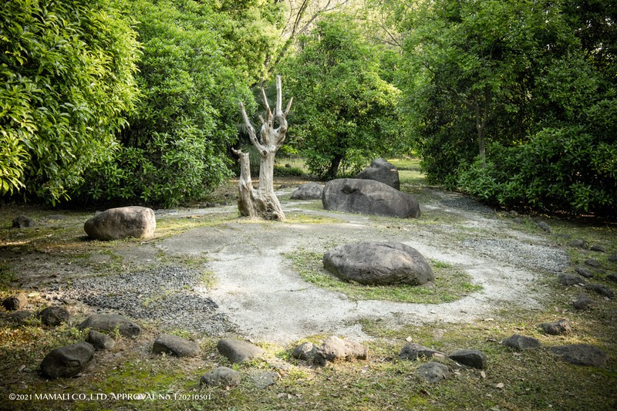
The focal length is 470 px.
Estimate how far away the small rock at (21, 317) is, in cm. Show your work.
Opposite edges: (10, 318), (33, 315)
Actual span ≈ 21.8 cm
Apparent span = √((33 - 10)² + (318 - 315)²) = 23 px
Depth = focal length · actual span / apparent span = 470 · 21.8 / 23 = 445.5 cm
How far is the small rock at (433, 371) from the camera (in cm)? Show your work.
Opposite edges: (416, 372), (449, 372)
Actual span ≈ 25.7 cm
Apparent span = 449 - 416 = 33 px
Depth = focal length · actual span / apparent span = 470 · 25.7 / 33 = 366.0 cm
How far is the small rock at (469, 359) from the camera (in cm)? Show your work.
Opposite edges: (448, 355), (486, 366)
Actual span ≈ 32.1 cm
Apparent span = √((486 - 448)² + (366 - 355)²) = 40 px
Depth = focal length · actual span / apparent span = 470 · 32.1 / 40 = 377.2 cm
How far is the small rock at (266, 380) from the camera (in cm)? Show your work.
Opposite edges: (251, 377), (278, 377)
Actual span ≈ 20.7 cm
Apparent span = 278 - 251 = 27 px
Depth = focal length · actual span / apparent span = 470 · 20.7 / 27 = 360.3 cm
